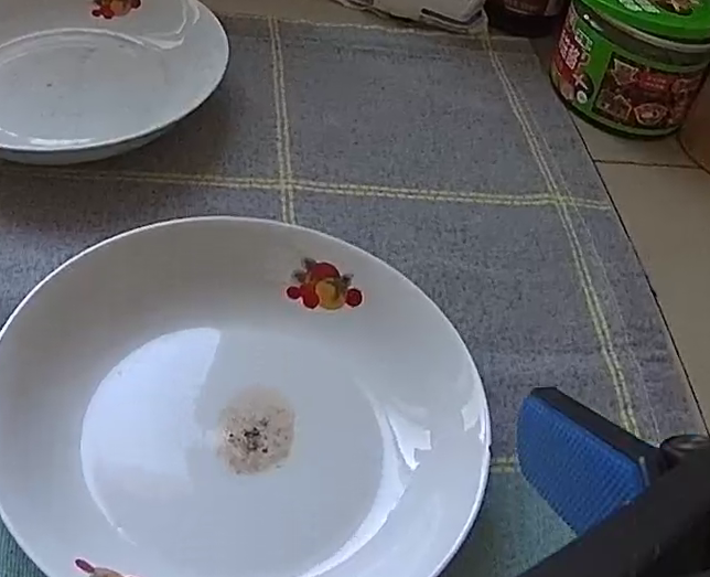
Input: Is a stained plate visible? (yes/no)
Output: Yes
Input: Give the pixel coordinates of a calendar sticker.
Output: No calendar sticker in view
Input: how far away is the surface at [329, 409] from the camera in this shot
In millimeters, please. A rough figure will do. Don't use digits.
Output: Three hundred eighteen millimetres
